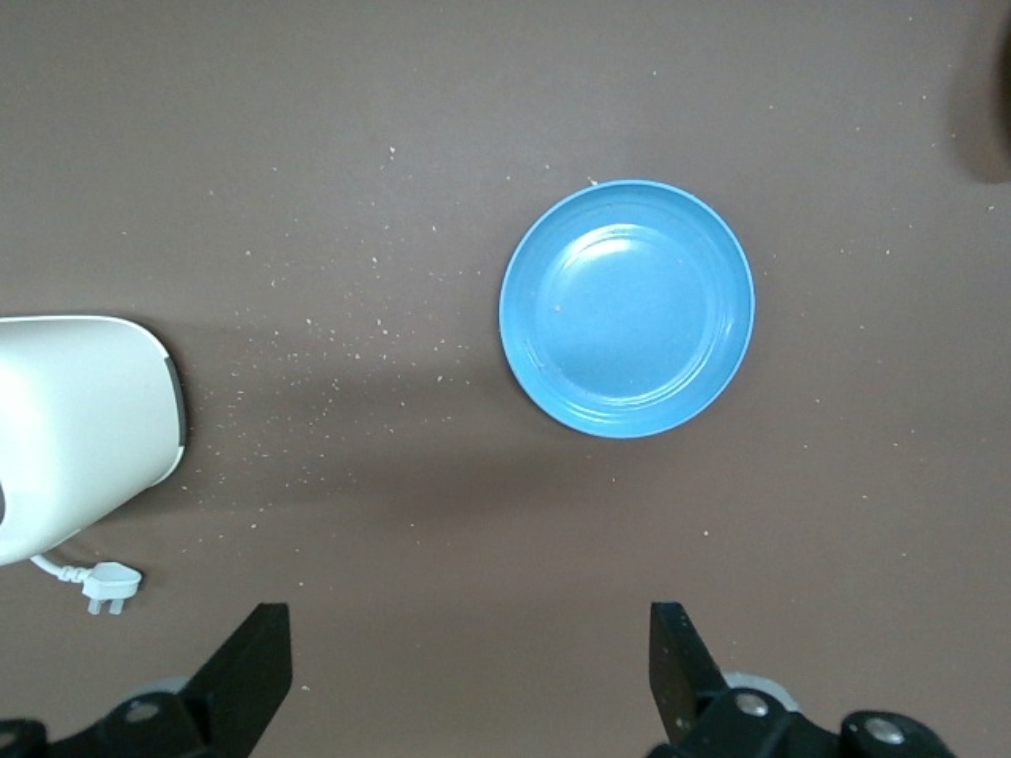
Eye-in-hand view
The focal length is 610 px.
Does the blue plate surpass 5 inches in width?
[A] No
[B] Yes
[B] Yes

